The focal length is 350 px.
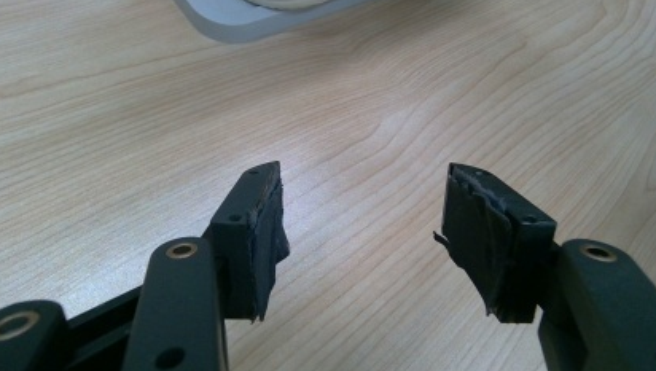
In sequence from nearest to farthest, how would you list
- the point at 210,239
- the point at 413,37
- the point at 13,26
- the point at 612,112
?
1. the point at 210,239
2. the point at 13,26
3. the point at 413,37
4. the point at 612,112

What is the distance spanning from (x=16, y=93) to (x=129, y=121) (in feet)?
0.150

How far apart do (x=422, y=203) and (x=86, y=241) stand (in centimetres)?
14.7

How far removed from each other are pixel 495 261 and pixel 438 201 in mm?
103

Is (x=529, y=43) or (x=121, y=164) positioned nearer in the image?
(x=121, y=164)

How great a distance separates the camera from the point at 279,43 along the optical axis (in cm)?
19.5

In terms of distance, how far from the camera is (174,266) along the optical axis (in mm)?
65

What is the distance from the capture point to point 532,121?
0.730 ft

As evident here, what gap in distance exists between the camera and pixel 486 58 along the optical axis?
238 millimetres

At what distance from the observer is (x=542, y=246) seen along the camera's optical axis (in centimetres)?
7.0

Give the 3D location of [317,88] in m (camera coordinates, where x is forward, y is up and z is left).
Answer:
(0.189, 0.053, 0.006)

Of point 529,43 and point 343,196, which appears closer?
point 343,196

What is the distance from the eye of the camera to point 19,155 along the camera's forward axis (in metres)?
0.137

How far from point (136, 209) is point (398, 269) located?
115 mm

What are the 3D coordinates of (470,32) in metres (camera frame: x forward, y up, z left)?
(0.245, 0.110, -0.102)

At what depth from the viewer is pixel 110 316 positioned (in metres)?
0.064

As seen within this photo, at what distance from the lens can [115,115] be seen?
0.153 m

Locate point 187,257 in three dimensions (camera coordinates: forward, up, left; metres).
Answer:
(0.068, -0.014, 0.028)

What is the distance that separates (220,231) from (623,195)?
25.4 cm

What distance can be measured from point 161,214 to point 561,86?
271mm

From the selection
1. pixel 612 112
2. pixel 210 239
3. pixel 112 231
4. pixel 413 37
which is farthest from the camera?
pixel 612 112

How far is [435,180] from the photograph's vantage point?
183 millimetres
